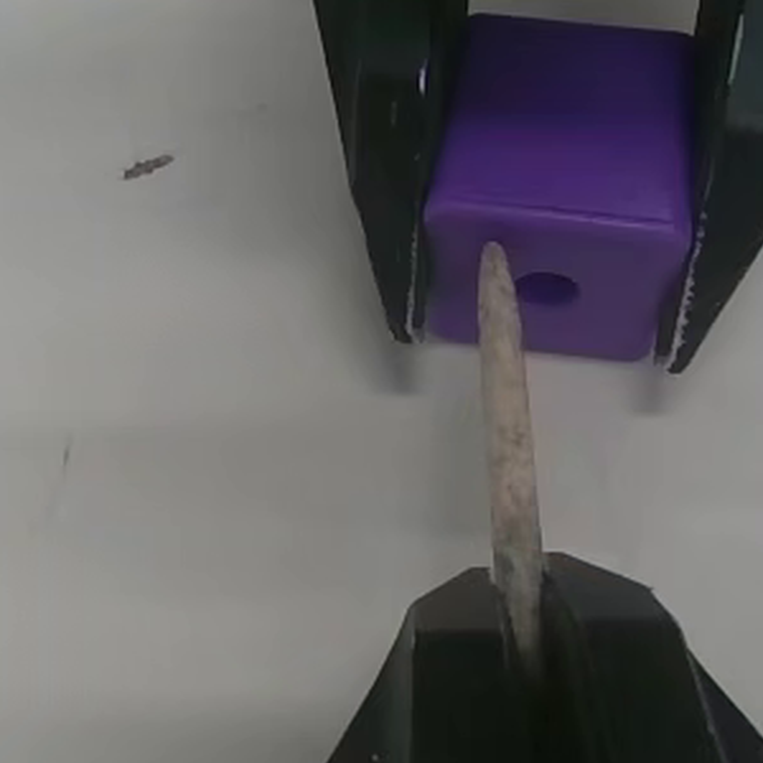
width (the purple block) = 1.1 in
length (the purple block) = 1.5 in
